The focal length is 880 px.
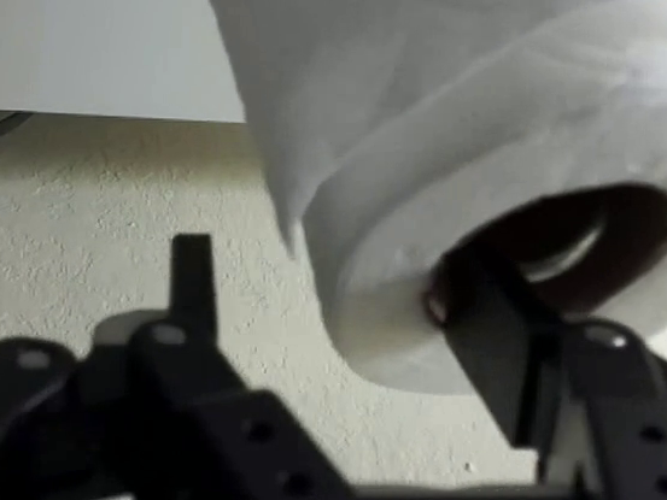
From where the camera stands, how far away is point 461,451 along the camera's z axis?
1.931 feet

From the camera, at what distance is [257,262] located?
2.080ft

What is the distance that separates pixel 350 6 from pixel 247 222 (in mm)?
511

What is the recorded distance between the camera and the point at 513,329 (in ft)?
0.481

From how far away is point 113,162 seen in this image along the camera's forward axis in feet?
2.135

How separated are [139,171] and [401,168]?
0.538m

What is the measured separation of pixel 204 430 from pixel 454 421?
20.43 inches

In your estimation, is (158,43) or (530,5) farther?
(158,43)

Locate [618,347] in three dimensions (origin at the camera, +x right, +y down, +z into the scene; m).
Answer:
(0.038, 0.013, 0.132)

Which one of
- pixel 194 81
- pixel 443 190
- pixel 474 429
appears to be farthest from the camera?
pixel 474 429

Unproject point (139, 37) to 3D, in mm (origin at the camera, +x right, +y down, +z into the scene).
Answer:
(-104, -114, 461)

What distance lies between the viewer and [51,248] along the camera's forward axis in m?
0.592

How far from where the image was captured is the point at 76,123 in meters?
0.663

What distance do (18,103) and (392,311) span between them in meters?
0.381

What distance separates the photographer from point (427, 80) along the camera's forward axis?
137 mm

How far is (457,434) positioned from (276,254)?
16.9cm

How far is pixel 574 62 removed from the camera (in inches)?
5.21

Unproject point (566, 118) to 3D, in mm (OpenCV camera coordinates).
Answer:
(32, -19, 131)

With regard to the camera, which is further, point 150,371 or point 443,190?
point 443,190

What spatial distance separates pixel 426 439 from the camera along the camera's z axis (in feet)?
1.927

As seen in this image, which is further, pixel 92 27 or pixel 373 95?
pixel 92 27

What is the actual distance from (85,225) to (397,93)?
507 mm

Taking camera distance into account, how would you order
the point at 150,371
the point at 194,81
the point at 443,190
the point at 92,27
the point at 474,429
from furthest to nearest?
the point at 474,429, the point at 194,81, the point at 92,27, the point at 443,190, the point at 150,371
